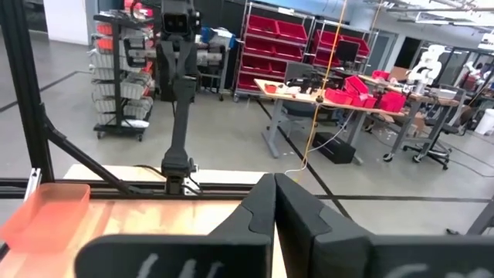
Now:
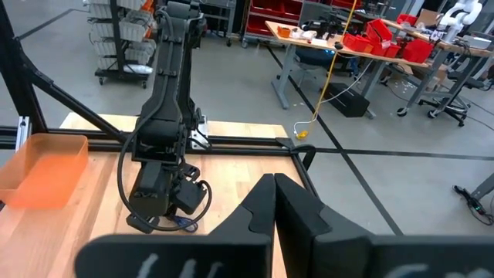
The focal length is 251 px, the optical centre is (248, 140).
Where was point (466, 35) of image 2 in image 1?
[434, 88]
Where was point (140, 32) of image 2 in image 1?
[139, 90]
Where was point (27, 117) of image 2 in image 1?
[38, 169]
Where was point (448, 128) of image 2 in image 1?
[433, 172]
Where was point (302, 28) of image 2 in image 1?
[287, 84]
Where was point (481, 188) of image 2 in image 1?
[472, 229]
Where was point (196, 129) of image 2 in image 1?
[188, 177]
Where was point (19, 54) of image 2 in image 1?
[42, 116]
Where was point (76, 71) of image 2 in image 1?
[75, 126]
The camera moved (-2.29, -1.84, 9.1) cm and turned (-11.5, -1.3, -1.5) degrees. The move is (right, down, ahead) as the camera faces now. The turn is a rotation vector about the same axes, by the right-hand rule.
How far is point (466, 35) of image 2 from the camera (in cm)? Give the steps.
Same point in image 1: (434, 88)
Lens distortion: small
Corrected for the turn = (434, 88) rotated by (11.5, 1.3, 1.5) degrees = (457, 36)
Parallax in x = 457 - 466 = -9 px, too small to triangulate
Depth ≈ 285.6 cm
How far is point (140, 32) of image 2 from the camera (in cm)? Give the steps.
Same point in image 1: (139, 90)
Lens distortion: small
Corrected for the turn = (139, 90) rotated by (11.5, 1.3, 1.5) degrees = (141, 32)
Parallax in x = 141 - 140 = 1 px, too small to triangulate
Depth ≈ 237.6 cm
